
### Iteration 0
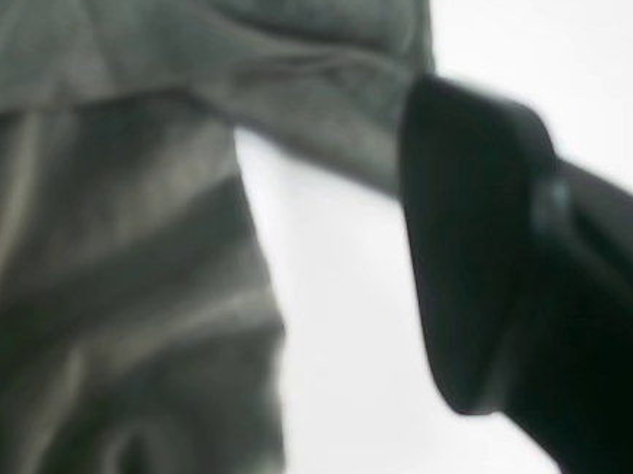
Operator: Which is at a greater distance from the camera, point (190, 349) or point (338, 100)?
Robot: Point (338, 100).

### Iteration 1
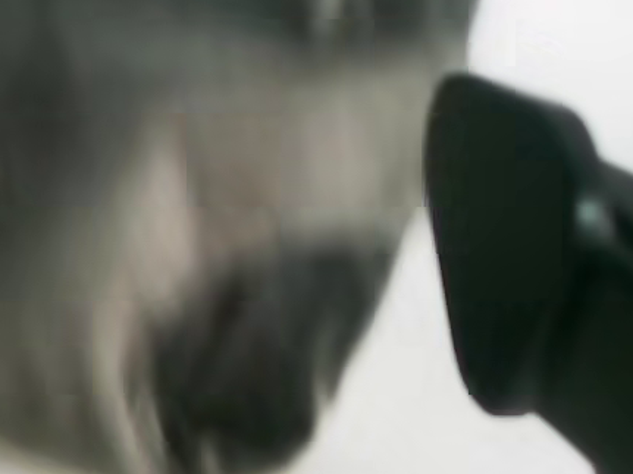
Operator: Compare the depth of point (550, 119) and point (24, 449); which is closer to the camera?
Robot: Point (550, 119).

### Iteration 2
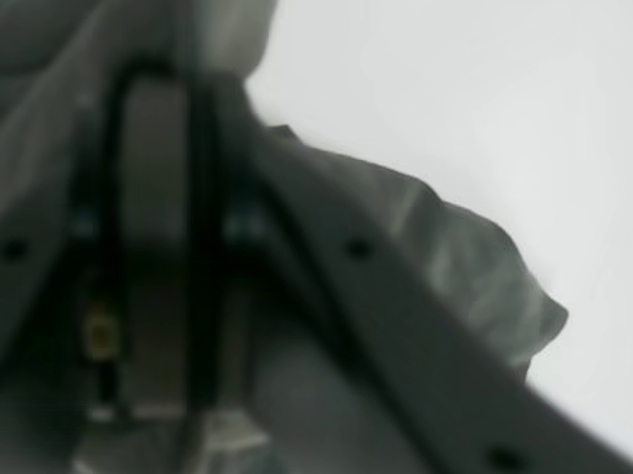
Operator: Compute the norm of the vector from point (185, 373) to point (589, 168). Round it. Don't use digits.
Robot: Forty-five centimetres.
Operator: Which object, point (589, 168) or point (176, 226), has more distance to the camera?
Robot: Point (589, 168).
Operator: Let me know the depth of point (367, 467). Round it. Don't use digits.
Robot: Seven centimetres.

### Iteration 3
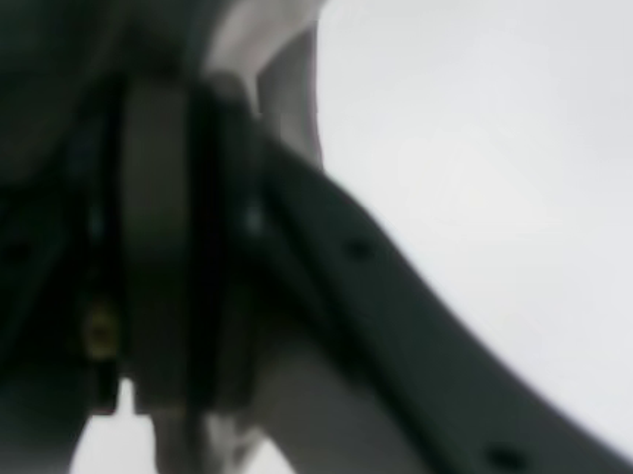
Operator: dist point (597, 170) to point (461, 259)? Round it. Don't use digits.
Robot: Four centimetres.

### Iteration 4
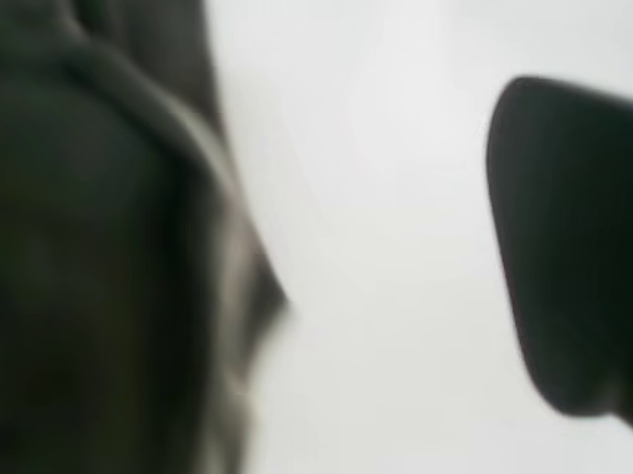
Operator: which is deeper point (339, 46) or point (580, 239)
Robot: Point (339, 46).
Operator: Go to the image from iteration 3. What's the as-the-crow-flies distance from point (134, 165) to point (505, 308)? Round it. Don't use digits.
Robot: Thirteen centimetres.

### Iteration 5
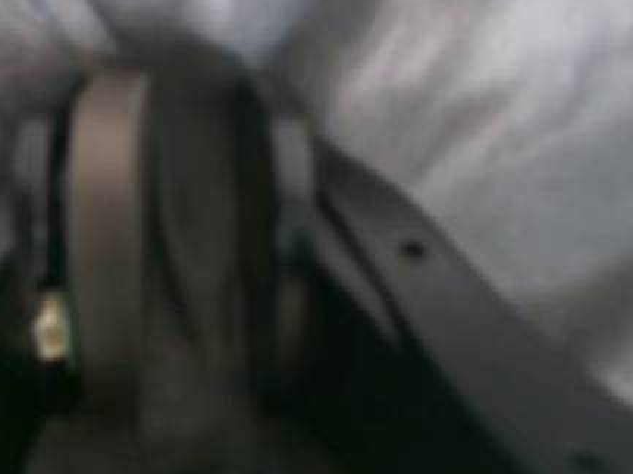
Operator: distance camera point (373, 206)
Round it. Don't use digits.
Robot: Nine centimetres.
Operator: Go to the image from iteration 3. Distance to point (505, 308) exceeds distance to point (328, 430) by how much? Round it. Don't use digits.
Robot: Thirteen centimetres.
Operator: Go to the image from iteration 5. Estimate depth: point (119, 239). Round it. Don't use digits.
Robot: Nine centimetres.
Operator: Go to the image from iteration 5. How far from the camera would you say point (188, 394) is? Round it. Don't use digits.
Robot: Eleven centimetres.
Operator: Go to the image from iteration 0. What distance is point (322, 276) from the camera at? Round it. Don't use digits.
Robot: Twenty-three centimetres.
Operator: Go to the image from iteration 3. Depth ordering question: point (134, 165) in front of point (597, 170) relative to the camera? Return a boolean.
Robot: True
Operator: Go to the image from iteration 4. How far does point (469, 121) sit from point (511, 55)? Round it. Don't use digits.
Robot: Two centimetres.
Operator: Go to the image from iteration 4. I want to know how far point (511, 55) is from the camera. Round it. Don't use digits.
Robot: Nineteen centimetres.
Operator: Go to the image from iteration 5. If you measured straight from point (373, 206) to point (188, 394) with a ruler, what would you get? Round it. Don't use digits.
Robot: Four centimetres.
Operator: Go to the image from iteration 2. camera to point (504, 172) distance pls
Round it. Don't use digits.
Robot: Forty-eight centimetres.
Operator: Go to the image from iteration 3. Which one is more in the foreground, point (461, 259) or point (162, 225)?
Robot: Point (162, 225).
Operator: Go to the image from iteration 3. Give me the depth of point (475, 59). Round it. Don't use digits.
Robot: Nineteen centimetres.
